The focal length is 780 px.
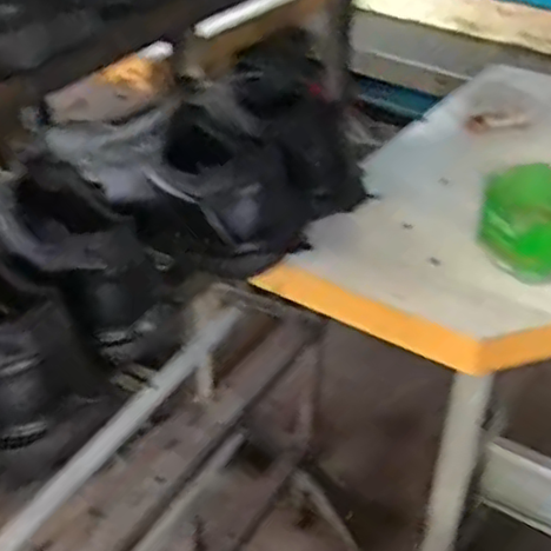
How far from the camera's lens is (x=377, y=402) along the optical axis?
1215 millimetres

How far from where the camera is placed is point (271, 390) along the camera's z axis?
3.893ft

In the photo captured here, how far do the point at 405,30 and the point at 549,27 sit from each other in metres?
0.269

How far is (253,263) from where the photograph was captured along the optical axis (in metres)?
0.649

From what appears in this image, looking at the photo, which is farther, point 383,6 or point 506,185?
point 383,6

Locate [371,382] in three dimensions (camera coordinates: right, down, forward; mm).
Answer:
(148, 164, 1197)

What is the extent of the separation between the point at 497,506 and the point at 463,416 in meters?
0.170

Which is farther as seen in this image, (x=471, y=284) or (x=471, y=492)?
(x=471, y=492)

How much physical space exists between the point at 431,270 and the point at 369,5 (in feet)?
2.804

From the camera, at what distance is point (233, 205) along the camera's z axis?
625 millimetres

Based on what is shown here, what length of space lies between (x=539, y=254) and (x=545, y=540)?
0.729 meters

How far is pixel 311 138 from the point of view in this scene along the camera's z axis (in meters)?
0.692

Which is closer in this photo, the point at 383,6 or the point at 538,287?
the point at 538,287

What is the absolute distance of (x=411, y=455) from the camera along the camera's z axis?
123.2 cm

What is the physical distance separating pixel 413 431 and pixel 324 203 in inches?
25.28

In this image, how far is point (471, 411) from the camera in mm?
1176

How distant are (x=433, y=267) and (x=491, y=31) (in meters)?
0.687

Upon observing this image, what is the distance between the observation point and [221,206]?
2.068 ft

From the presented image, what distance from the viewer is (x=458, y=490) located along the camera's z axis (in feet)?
4.044

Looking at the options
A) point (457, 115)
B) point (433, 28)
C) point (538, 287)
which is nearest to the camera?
point (538, 287)

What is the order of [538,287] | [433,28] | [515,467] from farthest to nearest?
1. [433,28]
2. [515,467]
3. [538,287]

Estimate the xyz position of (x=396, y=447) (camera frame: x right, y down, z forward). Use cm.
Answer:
(19.2, 27.5, 123.1)

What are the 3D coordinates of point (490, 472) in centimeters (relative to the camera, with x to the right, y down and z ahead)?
(33.8, 31.0, 121.0)
